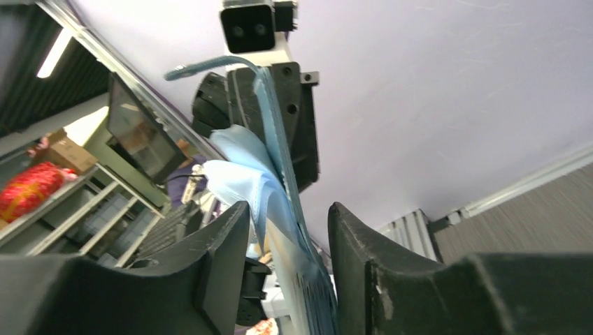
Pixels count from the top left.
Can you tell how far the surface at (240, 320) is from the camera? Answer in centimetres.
48.6 centimetres
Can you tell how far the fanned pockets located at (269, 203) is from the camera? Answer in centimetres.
15.0 centimetres
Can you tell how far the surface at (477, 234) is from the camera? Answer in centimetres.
58.9 centimetres
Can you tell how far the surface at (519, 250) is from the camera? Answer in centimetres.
51.1 centimetres
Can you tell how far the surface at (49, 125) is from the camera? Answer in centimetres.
387.4 centimetres
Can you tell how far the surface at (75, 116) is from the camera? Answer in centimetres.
410.2 centimetres
